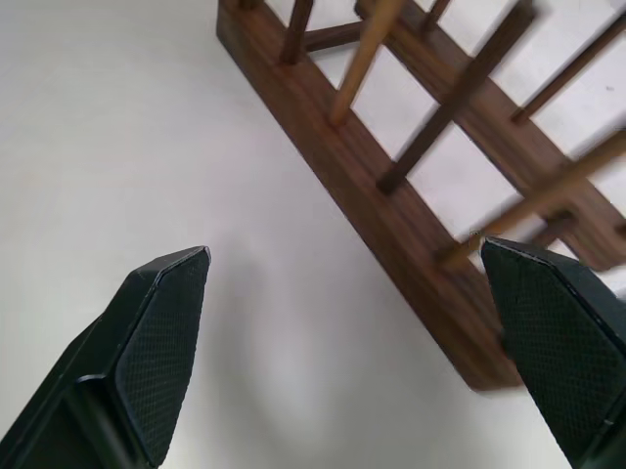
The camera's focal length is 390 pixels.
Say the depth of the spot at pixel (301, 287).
approximately 0.141 m
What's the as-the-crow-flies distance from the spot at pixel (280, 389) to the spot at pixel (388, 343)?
approximately 0.043 m
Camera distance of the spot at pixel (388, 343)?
approximately 0.140 m
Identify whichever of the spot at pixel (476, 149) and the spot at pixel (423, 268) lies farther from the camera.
the spot at pixel (476, 149)
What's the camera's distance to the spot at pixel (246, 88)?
approximately 0.181 m
